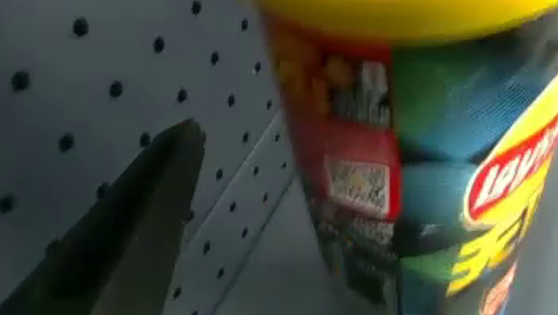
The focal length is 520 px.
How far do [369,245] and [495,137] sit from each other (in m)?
0.04

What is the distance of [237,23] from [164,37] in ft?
0.15

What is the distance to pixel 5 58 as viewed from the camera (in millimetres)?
153

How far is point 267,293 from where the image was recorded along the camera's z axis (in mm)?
269

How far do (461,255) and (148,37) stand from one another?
0.13 m

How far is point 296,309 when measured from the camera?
259mm

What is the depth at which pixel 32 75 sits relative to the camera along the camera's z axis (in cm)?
16.1

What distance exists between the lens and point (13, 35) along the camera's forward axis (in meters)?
0.15

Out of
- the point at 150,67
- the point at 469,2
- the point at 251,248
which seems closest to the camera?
the point at 469,2

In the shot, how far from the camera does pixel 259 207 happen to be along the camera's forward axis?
28.9 cm

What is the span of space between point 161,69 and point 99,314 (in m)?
0.14

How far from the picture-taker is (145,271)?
0.10 metres

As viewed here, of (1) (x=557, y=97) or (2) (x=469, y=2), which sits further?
(1) (x=557, y=97)

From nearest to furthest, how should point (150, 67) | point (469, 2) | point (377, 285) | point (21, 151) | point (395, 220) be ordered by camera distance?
point (469, 2)
point (395, 220)
point (377, 285)
point (21, 151)
point (150, 67)

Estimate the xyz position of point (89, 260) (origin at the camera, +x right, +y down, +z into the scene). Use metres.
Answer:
(-0.031, 0.017, 0.092)

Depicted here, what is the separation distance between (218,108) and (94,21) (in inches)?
3.03

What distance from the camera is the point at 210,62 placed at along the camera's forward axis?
22.9 cm

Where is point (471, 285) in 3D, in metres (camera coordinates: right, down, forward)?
(0.052, 0.035, 0.133)

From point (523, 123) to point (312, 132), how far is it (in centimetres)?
4.1

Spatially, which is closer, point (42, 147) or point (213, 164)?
point (42, 147)

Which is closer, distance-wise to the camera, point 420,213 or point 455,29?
point 455,29

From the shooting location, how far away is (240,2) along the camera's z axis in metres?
0.24

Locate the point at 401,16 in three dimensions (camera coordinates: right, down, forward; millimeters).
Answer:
(18, -20, 72)
